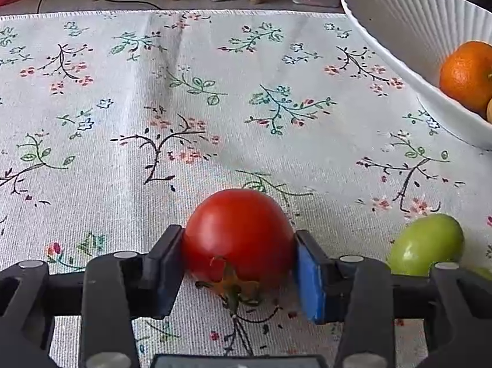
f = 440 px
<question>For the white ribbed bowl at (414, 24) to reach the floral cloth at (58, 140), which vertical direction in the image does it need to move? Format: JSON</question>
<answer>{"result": "down"}</answer>
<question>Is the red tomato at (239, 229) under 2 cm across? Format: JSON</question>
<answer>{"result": false}</answer>
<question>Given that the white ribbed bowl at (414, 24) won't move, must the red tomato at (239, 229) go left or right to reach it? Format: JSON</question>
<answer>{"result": "right"}</answer>
